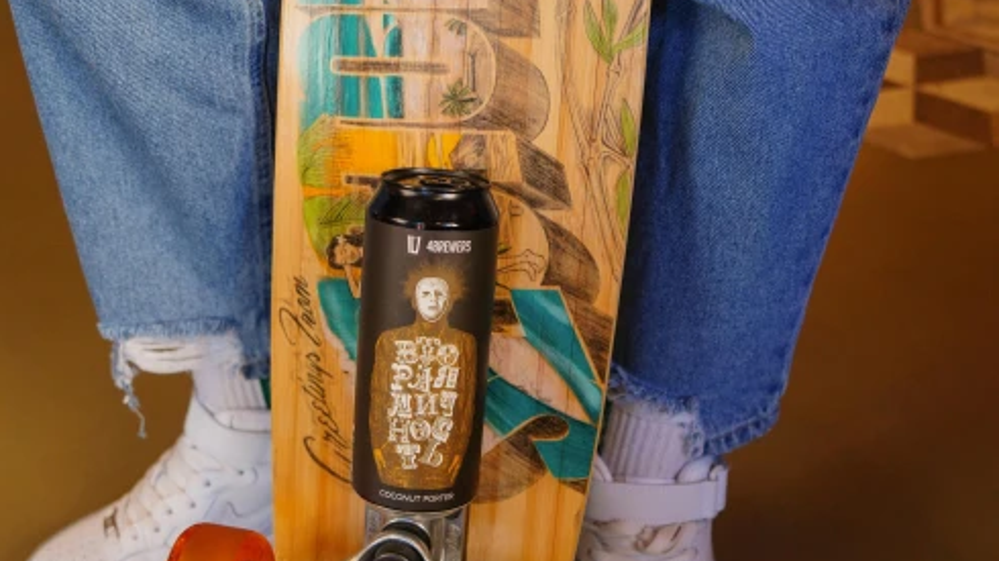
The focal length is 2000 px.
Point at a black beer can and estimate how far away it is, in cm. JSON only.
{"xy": [425, 337], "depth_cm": 98.7}
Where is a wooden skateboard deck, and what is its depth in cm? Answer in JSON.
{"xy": [467, 78], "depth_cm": 107.5}
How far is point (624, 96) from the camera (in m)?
1.063
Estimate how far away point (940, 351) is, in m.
1.485
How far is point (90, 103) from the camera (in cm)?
114.0
